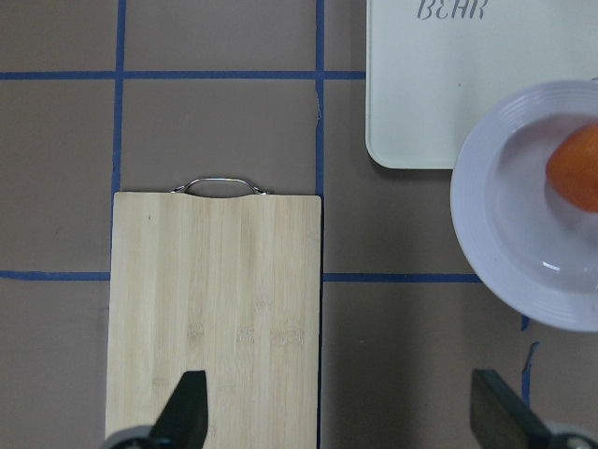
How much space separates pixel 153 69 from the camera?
512mm

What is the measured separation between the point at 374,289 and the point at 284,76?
0.271 metres

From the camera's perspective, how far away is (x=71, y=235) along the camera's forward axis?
506mm

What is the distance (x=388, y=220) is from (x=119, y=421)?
0.380 m

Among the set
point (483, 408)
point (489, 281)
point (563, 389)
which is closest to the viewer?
point (483, 408)

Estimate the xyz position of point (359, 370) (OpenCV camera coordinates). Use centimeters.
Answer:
(6.4, 16.9, 49.5)

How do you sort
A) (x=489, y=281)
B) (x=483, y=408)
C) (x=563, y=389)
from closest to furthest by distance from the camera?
(x=483, y=408) < (x=489, y=281) < (x=563, y=389)

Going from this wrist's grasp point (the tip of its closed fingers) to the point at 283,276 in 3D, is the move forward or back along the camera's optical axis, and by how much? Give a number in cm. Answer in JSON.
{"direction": "forward", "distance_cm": 32.8}

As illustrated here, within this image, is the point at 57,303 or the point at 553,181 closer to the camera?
the point at 553,181

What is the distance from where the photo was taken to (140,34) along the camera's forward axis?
1.685 feet

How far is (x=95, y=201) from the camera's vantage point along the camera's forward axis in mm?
507

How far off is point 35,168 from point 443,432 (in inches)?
22.20

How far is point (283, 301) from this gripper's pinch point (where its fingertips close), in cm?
32.9

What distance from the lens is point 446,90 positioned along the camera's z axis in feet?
1.647

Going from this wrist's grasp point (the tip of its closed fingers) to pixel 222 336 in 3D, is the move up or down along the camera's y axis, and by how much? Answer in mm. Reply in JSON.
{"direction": "down", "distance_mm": 68}

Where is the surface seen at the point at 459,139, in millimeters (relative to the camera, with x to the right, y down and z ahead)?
(181, -97, 500)

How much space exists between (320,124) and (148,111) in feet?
0.668

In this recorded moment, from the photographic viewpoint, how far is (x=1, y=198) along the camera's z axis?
51.0cm

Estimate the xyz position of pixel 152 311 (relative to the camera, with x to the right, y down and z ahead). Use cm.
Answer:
(-17.0, 10.0, 48.8)

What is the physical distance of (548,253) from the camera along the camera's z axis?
41.2cm

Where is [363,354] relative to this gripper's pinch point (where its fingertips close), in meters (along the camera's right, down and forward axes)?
(0.057, 0.092, 0.336)

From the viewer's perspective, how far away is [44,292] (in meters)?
0.505

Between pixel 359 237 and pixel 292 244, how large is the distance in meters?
0.078

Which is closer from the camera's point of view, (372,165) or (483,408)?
(483,408)

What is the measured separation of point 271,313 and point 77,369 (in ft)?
0.778

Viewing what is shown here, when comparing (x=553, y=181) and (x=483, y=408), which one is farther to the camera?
(x=553, y=181)

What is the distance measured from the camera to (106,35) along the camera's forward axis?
0.514m
